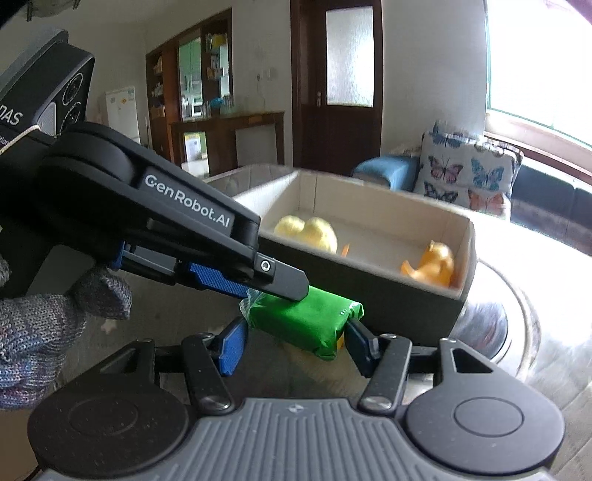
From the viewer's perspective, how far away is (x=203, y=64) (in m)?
2.83

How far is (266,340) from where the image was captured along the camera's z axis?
0.795ft

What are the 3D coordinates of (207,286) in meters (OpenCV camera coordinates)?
(-0.056, 0.019, 0.167)

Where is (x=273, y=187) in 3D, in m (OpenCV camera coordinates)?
(-0.034, -0.100, 0.399)

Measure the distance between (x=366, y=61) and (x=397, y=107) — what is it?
678 millimetres

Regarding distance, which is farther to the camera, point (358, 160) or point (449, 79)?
point (358, 160)

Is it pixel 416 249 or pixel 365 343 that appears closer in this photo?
pixel 365 343

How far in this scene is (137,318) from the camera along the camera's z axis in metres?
0.26

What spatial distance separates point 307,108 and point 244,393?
263.1 cm

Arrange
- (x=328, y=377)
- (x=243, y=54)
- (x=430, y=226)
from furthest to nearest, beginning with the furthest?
1. (x=243, y=54)
2. (x=430, y=226)
3. (x=328, y=377)

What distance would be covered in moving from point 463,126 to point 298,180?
5.719 feet

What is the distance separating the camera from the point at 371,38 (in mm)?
1781

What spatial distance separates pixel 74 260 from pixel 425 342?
260mm

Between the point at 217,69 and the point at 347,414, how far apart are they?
12.407 ft

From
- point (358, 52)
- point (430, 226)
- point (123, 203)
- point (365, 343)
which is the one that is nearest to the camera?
point (123, 203)

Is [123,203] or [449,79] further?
[449,79]

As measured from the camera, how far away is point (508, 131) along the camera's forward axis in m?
1.62

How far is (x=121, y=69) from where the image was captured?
9.825 feet

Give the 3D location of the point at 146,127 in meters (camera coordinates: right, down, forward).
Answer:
(-2.587, -2.211, 3.881)

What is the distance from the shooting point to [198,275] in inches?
6.38

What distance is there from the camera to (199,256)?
0.360ft

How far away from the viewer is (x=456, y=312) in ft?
0.63

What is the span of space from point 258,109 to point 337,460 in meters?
2.95
